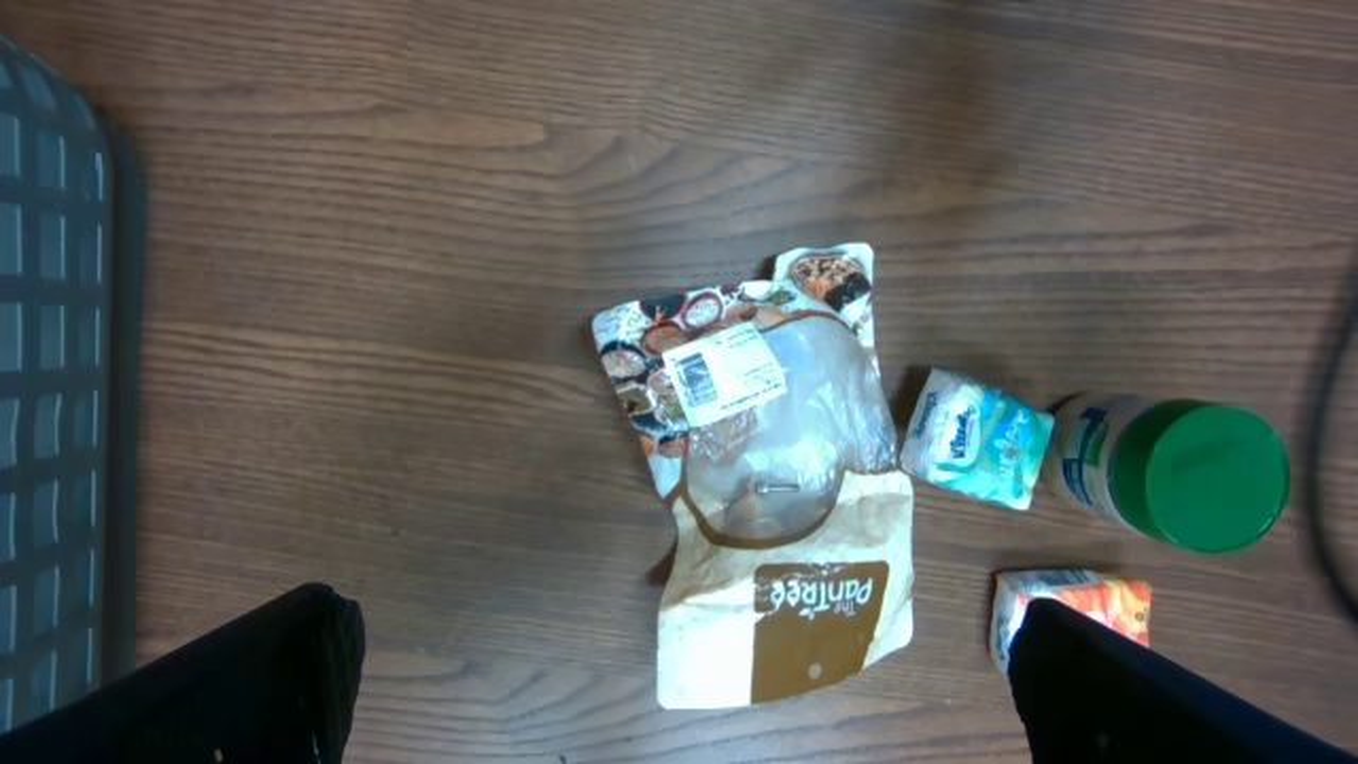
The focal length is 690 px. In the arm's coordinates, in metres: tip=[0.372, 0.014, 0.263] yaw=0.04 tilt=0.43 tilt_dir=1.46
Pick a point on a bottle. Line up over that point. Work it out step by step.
Bottle: at (1172, 465)
Where the gripper would land: (647, 437)
Gap right in the picture ≈ 0.225 m
Gap up in the picture ≈ -0.007 m
Picture right, in the arm's axes = (cos(yaw), sin(yaw)) = (cos(0.04), sin(0.04)) = (0.999, 0.040)
Picture up, in the arm's axes = (-sin(yaw), cos(yaw)) = (-0.040, 0.999)
Move = gap right × picture right + gap up × picture up = 0.225 × (0.999, 0.040) + (-0.007) × (-0.040, 0.999) = (0.225, 0.002) m
New position = tip + move = (0.372, 0.014) + (0.225, 0.002) = (0.597, 0.016) m
Length of the move = √(0.225² + 0.002²) = 0.225 m
Lined up to begin with (within 0.02 m)? 0.225 ≥ 0.02, so no
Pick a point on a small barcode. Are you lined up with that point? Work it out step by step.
Small barcode: at (701, 391)
Where the gripper would land: (647, 437)
Gap right in the picture ≈ 0.025 m
Gap up in the picture ≈ 0.022 m
Picture right, in the arm's axes = (cos(yaw), sin(yaw)) = (cos(0.04), sin(0.04)) = (0.999, 0.040)
Picture up, in the arm's axes = (-sin(yaw), cos(yaw)) = (-0.040, 0.999)
Move = gap right × picture right + gap up × picture up = 0.025 × (0.999, 0.040) + 0.022 × (-0.040, 0.999) = (0.024, 0.023) m
New position = tip + move = (0.372, 0.014) + (0.024, 0.023) = (0.396, 0.037) m
Length of the move = √(0.024² + 0.023²) = 0.033 m
Lined up (within 0.02 m)? 0.033 ≥ 0.02, so no
